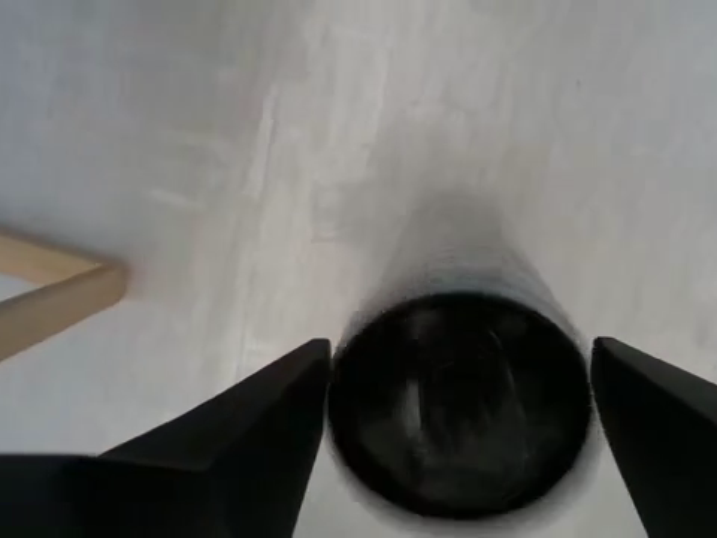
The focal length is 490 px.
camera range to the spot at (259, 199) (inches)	9.9
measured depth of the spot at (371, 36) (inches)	9.1
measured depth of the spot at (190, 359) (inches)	10.8
